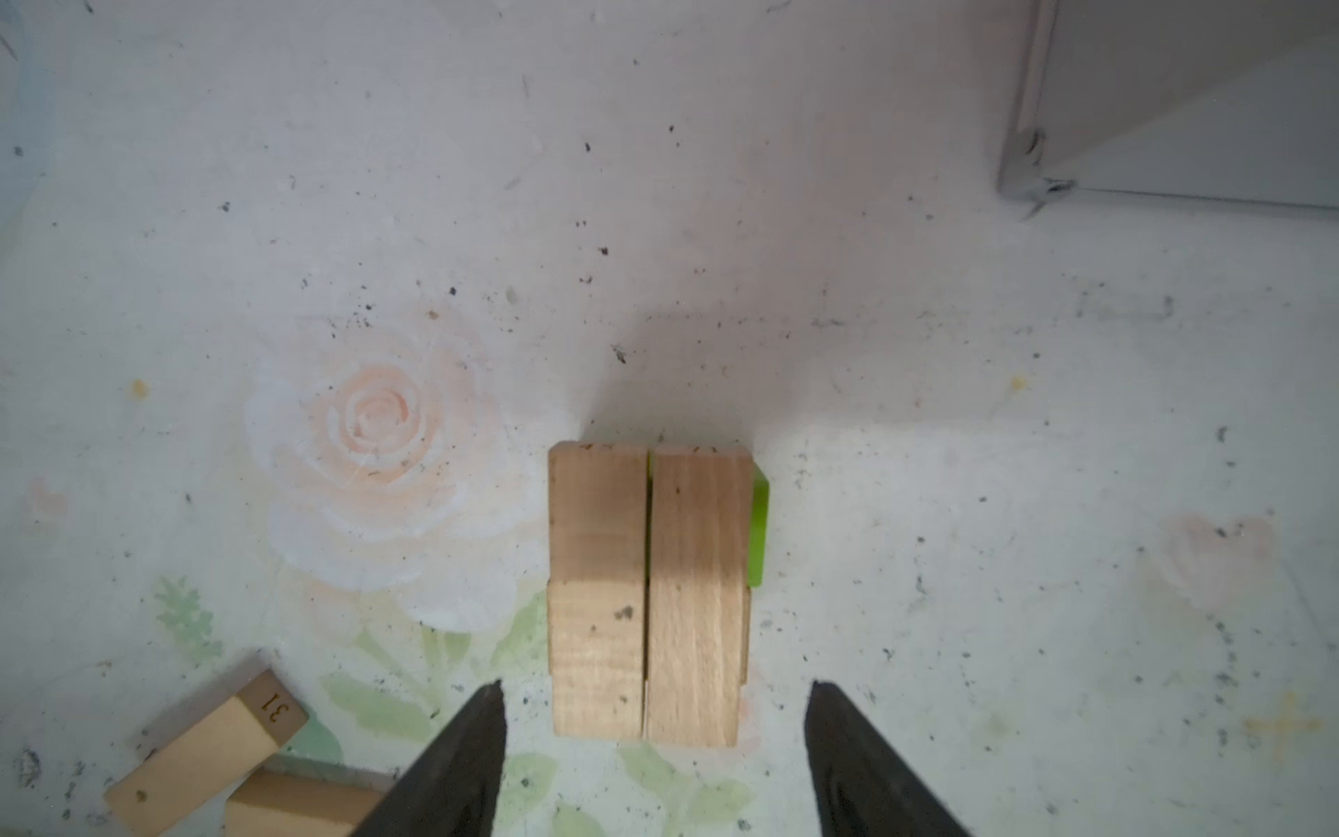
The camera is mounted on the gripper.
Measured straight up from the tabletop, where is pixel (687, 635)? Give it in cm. 4.3 centimeters.
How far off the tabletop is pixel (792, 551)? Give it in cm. 0.0 centimeters.
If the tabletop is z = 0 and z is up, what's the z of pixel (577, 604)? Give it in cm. 4.3 centimeters.
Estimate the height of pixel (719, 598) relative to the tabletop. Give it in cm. 4.3 centimeters.
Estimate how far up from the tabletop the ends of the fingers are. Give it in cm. 7.3 centimeters.
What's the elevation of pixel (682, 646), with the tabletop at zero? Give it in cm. 4.3 centimeters.
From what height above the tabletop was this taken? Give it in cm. 15.7 centimeters.
